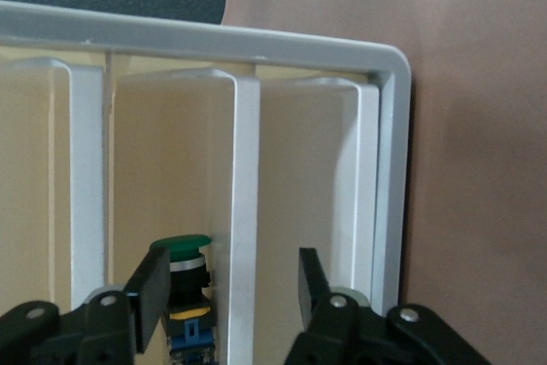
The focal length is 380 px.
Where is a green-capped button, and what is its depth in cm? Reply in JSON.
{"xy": [182, 246], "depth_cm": 23.2}
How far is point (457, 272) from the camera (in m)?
0.170
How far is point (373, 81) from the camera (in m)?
0.195
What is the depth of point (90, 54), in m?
0.148
